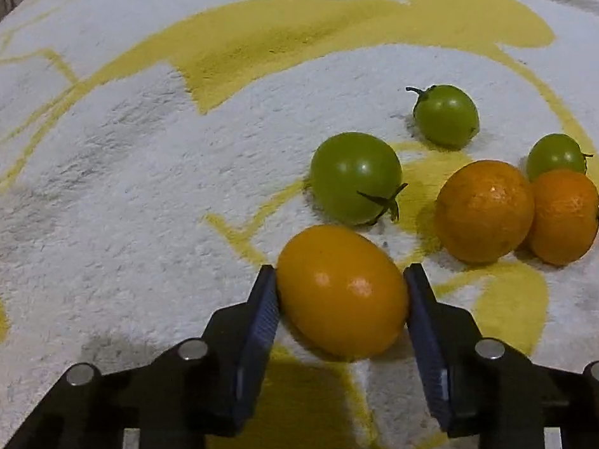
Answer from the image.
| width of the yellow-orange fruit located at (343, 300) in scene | 0.044 m |
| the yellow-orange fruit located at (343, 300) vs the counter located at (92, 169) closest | The yellow-orange fruit |
